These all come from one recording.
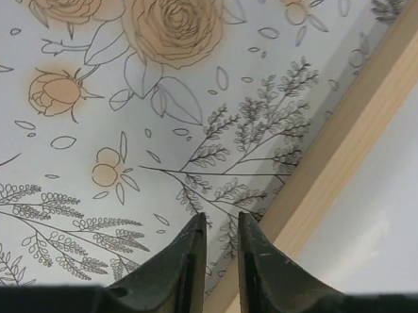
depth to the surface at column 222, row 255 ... 7.3 inches
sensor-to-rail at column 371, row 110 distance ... 6.2 inches
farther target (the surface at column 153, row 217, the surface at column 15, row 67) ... the surface at column 153, row 217
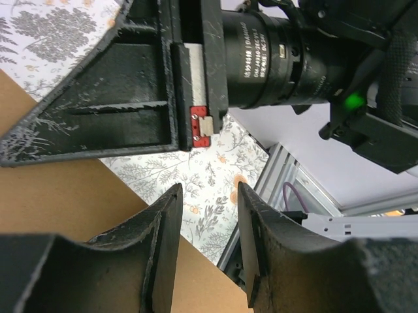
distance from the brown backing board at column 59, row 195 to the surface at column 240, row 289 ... 4.9 inches
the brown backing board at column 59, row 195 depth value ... 4.9 inches
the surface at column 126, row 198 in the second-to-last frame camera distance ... 6.5 inches
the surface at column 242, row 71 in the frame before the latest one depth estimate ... 6.4 inches
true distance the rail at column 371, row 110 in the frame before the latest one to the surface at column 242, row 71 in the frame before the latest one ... 2.3 inches
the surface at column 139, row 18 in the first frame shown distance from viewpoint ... 5.8 inches
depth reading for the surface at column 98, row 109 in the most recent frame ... 4.8 inches
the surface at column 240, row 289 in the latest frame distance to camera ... 6.6 inches
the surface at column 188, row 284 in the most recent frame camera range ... 6.0 inches
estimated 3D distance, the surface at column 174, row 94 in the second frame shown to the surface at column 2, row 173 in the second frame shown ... 3.4 inches
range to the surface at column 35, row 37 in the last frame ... 17.1 inches
